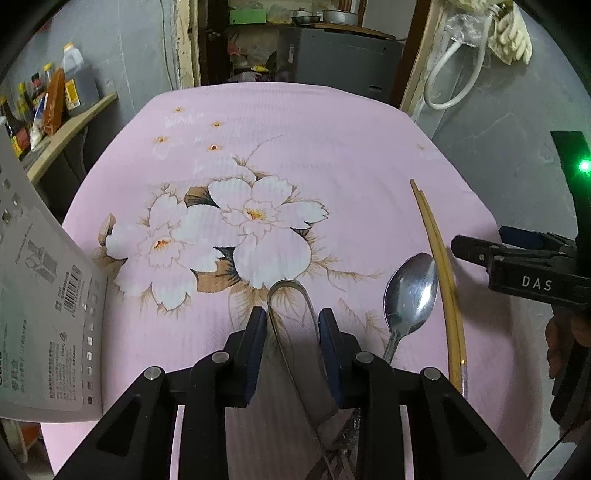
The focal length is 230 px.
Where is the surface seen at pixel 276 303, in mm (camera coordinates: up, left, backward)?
(-27, 9, -131)

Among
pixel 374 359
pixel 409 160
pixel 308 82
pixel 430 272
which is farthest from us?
pixel 308 82

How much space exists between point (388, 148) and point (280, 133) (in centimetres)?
13.0

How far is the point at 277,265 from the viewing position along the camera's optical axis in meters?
0.144

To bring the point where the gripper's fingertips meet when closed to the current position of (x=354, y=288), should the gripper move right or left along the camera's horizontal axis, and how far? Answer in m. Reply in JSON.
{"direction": "right", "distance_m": 0.039}

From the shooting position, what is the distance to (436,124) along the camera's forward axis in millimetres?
595

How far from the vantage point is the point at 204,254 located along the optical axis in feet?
0.465

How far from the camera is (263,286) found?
0.444 ft

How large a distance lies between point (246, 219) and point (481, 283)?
0.208 m

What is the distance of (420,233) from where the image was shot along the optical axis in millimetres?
170

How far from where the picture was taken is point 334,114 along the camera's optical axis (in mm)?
258

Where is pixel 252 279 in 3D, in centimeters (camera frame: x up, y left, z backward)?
(-1.3, 2.4, -13.7)

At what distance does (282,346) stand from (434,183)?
236mm

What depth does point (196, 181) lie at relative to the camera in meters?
0.173

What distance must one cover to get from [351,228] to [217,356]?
12.8cm

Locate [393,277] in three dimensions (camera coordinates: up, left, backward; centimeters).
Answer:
(-1.3, -6.7, -14.1)

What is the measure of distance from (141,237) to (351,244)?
15.6cm

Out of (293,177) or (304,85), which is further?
(304,85)

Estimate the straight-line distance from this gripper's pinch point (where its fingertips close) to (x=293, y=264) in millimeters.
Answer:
34

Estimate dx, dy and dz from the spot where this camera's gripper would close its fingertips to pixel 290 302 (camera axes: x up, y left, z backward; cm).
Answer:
(0.9, 0.1, -0.2)

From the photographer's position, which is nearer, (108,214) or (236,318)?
(236,318)

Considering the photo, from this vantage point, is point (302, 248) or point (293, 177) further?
point (293, 177)

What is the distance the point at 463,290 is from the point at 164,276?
0.223 m

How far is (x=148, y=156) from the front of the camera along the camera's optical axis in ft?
0.607

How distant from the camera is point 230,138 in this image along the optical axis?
8.11 inches

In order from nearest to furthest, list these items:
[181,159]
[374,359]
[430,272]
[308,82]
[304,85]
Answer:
1. [374,359]
2. [430,272]
3. [181,159]
4. [304,85]
5. [308,82]

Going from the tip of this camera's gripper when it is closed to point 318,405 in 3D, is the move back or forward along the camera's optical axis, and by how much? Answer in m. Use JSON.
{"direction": "back", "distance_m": 0.027}
